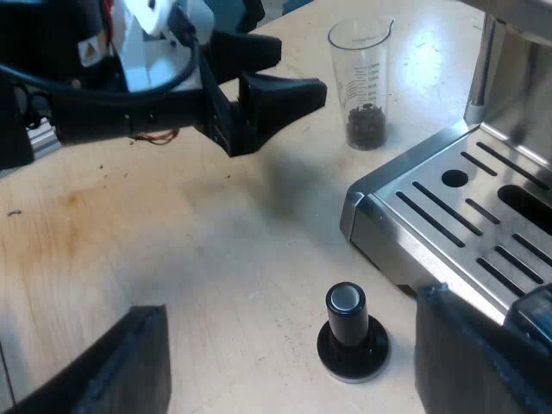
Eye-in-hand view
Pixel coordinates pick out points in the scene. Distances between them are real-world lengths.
Pixel (168, 91) from pixel (245, 226), distance?

16.1 cm

What's the distance from my viewpoint to pixel (168, 91)?

35.2 cm

hey which is further back, pixel (212, 310) or pixel (489, 395)

Pixel (212, 310)

Is pixel (241, 331) at less than 80 cm from the camera?

Yes

What depth would a depth sensor at the camera report for pixel (20, 346)?

43.4 cm

Q: distance between pixel (212, 310) and pixel (241, 331)?

3.2 cm

What distance separates pixel (245, 226) from the camera?

47.7 cm

